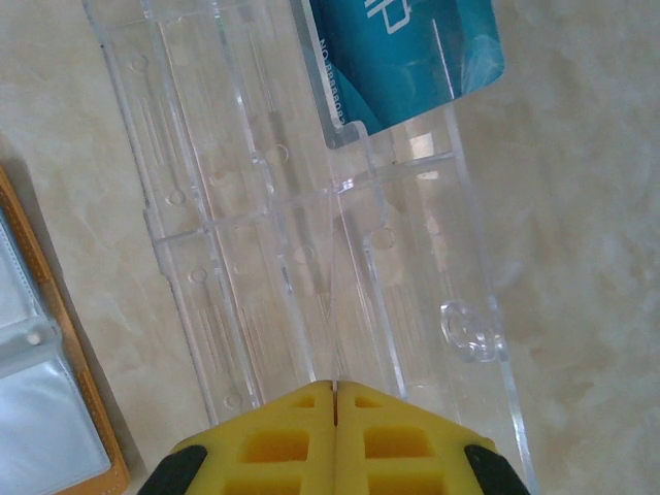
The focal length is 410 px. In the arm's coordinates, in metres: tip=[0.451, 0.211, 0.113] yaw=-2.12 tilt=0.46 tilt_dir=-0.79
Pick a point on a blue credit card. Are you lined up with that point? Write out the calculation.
Blue credit card: at (399, 57)
Going straight down, the gripper lands at: (306, 325)
Offset right in the image ≈ 0.017 m
Offset up in the image ≈ 0.083 m
Image right, in the arm's axes = (cos(yaw), sin(yaw)) = (cos(-2.12), sin(-2.12)) = (-0.522, -0.853)
Image up, in the arm's axes = (-sin(yaw), cos(yaw)) = (0.853, -0.522)
Move = offset right × image right + offset up × image up = 0.017 × (-0.522, -0.853) + 0.083 × (0.853, -0.522) = (0.062, -0.058) m
New position = tip + move = (0.451, 0.211) + (0.062, -0.058) = (0.513, 0.153) m
Distance to move = √(0.062² + (-0.058)²) = 0.085 m
Lined up (within 0.02 m)? 0.085 ≥ 0.02, so no
